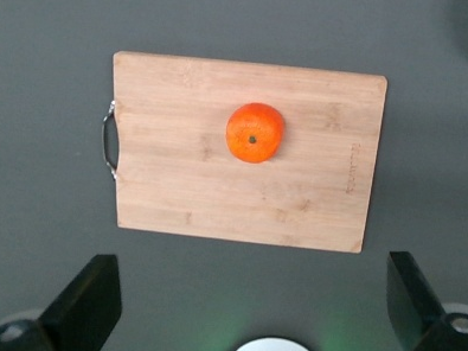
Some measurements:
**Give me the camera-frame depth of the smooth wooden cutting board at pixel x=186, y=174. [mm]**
~596 mm

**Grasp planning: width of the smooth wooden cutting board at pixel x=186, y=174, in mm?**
~328 mm

